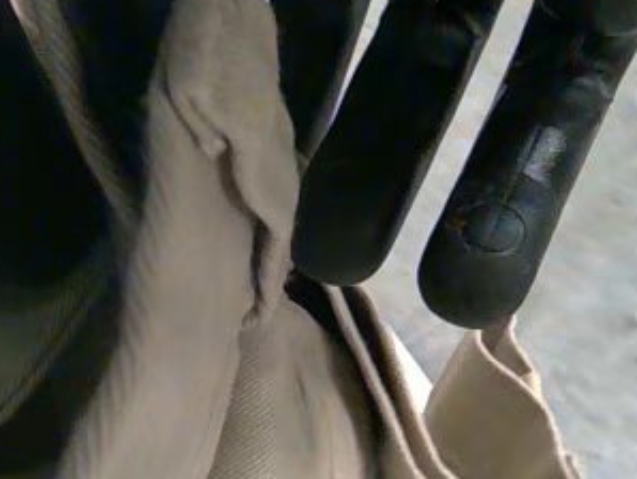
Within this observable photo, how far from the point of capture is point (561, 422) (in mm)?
669

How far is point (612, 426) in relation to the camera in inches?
25.71

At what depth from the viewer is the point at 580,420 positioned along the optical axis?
0.66 metres

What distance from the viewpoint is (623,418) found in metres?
0.65

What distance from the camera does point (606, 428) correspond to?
655 millimetres

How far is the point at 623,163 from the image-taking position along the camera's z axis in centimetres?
67.8

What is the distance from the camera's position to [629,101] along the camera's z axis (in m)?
0.68

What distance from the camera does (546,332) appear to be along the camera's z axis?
0.69m

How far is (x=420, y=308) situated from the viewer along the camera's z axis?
735mm
